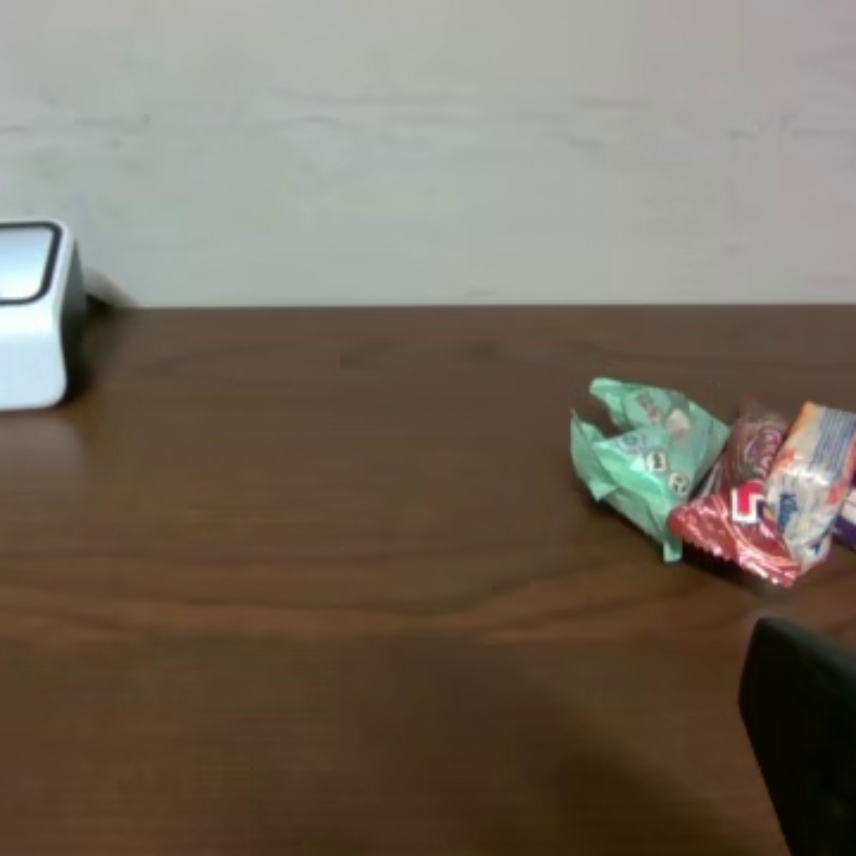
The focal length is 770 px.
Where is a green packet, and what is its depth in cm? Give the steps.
Pixel: (643, 464)
Edge pixels: (572, 437), (694, 485)
Size in the image = sqrt((694 - 572)^2 + (485 - 437)^2) = 131 px
Actual size: about 5.9 cm
Depth = focal length * actual size / size in the image = 770 * 5.9 / 131 = 34.7 cm
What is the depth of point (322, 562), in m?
0.36
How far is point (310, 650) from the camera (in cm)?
31.4
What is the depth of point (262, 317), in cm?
59.7
